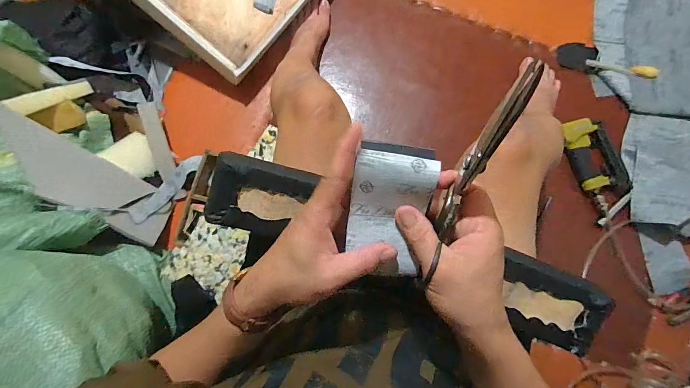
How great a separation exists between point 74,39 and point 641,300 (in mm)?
1429

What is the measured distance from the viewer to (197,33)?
75.5 centimetres

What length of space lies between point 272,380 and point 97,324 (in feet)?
1.042

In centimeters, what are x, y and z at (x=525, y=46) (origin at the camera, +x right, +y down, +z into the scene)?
(47.0, -38.5, 88.1)

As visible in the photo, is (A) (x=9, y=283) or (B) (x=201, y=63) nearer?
(A) (x=9, y=283)

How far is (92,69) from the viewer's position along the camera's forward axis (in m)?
0.828

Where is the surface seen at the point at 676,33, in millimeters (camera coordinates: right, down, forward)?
(847, -409, 864)

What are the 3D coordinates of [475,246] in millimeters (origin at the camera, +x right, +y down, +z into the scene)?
(110, 44, 286)

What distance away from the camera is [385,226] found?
315 millimetres

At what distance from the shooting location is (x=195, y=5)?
2.479 ft

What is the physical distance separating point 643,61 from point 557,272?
31.92 inches

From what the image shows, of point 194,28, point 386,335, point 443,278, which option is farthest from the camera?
point 194,28

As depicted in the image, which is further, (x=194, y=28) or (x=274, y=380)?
(x=194, y=28)

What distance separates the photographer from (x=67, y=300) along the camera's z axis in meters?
0.455

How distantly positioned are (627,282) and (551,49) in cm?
59.8

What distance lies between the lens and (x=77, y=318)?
0.449m

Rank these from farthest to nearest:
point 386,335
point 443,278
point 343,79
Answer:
point 343,79
point 386,335
point 443,278

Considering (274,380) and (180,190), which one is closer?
(274,380)

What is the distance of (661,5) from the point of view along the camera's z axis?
86.9 centimetres

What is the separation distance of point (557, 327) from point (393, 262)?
0.757 feet

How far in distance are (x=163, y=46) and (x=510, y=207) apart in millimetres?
896

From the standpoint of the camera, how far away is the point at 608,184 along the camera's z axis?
78.3cm

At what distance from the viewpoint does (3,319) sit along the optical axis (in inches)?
15.77
